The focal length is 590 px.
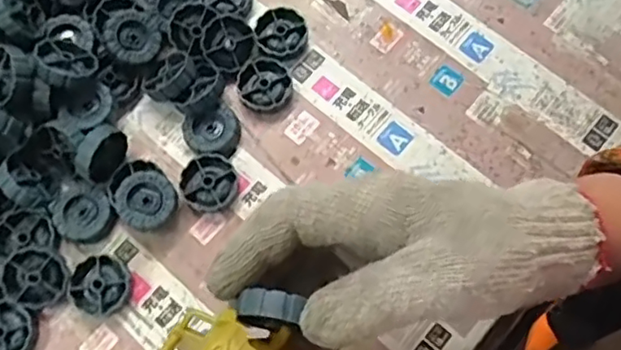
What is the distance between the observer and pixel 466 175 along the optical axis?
409mm

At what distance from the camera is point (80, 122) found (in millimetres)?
397

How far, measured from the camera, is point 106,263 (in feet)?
1.259

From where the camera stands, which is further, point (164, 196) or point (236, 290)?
point (164, 196)

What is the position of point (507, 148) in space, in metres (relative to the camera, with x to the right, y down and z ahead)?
(0.138, -0.018, 0.411)

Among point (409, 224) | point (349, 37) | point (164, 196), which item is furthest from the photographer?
point (349, 37)

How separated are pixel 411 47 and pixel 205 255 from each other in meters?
0.212

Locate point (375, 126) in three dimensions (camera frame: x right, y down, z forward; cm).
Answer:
(4.6, -3.5, 42.0)

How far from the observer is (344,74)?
431 millimetres

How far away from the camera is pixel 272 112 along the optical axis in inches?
16.52

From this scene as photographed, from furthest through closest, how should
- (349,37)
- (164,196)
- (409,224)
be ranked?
(349,37) > (164,196) > (409,224)

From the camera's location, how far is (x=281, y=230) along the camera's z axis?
0.268 m

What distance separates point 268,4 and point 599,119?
0.837 feet

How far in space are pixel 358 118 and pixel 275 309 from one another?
0.648ft

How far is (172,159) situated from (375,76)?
0.159 metres

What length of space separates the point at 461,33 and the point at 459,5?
24mm

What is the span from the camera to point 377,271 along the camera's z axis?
0.256 metres

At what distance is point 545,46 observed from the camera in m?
0.433

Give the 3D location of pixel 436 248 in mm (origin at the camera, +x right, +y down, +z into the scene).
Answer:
(54, 31, 250)

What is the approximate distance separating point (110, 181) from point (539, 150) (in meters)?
0.297

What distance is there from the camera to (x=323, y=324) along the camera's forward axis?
0.827 ft

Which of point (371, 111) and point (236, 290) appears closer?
point (236, 290)
